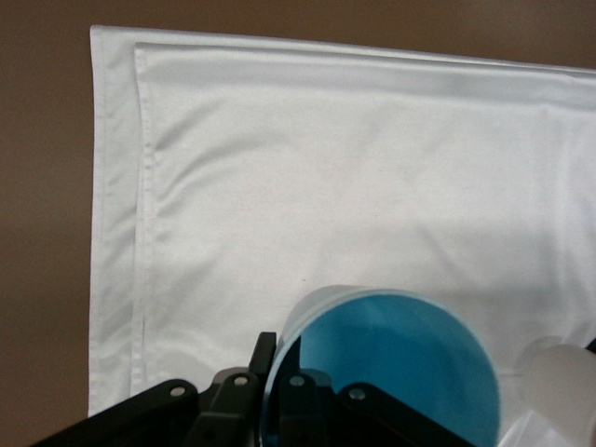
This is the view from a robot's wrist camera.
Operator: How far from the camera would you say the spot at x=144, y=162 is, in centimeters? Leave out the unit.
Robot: 35.6
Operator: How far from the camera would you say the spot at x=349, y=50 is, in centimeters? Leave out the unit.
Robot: 37.3
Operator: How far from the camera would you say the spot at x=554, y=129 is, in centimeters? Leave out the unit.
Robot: 40.3
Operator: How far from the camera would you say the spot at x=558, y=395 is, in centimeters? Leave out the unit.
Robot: 34.2
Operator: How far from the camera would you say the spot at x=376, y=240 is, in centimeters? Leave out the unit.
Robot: 38.7
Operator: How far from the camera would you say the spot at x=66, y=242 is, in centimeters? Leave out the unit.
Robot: 35.4
